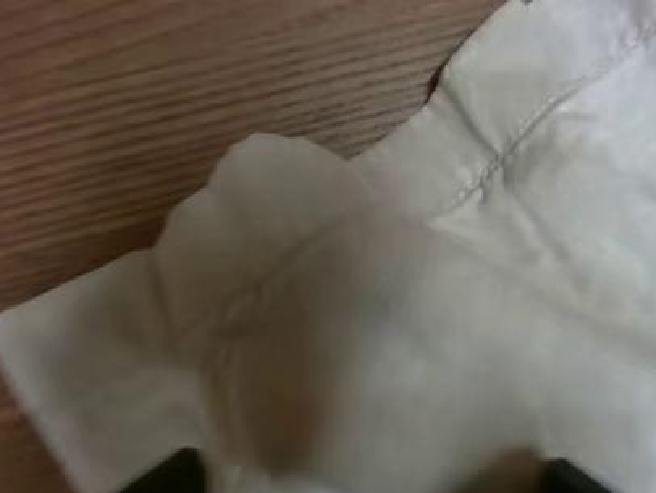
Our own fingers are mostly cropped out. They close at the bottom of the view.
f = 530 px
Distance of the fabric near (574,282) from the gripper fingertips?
Roughly 7.8 centimeters.
